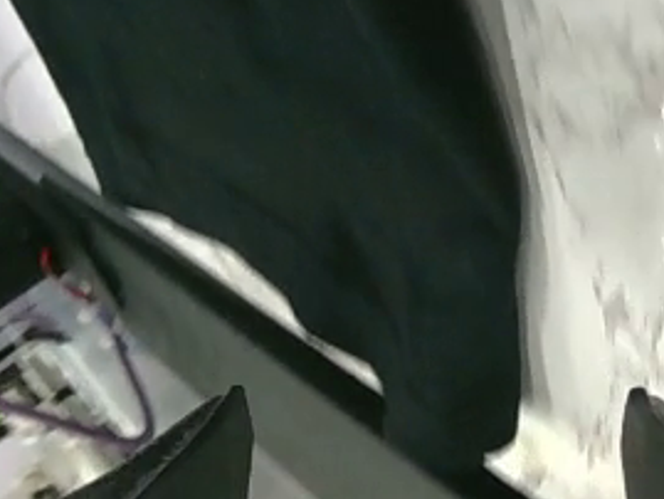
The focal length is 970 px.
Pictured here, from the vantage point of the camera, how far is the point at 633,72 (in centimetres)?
12.2

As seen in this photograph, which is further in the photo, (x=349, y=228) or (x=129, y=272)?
(x=129, y=272)

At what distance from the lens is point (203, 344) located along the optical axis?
0.438 m

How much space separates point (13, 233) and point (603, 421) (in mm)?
433

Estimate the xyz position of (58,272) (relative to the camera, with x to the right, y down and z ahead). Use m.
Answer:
(-0.157, 0.014, 0.580)

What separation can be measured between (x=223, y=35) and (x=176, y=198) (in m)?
0.092

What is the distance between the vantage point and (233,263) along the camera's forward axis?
1.077ft

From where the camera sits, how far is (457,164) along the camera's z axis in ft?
0.519

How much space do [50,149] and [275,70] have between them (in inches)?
11.38

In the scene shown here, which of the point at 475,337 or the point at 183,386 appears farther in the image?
the point at 183,386

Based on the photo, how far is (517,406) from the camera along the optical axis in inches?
7.98

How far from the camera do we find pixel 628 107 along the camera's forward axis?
0.127 m

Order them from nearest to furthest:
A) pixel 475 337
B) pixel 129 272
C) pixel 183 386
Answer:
pixel 475 337 < pixel 129 272 < pixel 183 386

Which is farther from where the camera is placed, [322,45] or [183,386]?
[183,386]

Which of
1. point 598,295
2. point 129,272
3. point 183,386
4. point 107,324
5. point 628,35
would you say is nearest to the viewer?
point 628,35

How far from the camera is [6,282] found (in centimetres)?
55.5

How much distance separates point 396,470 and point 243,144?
5.38 inches

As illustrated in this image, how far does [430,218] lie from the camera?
178mm

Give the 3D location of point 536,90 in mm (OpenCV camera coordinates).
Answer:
(30, -23, 141)

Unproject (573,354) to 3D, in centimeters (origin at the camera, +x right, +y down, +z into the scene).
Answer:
(4.7, 2.0, 18.1)

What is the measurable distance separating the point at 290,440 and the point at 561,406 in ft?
0.762

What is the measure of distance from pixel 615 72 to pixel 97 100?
0.199 m

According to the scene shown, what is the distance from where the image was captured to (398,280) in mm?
203
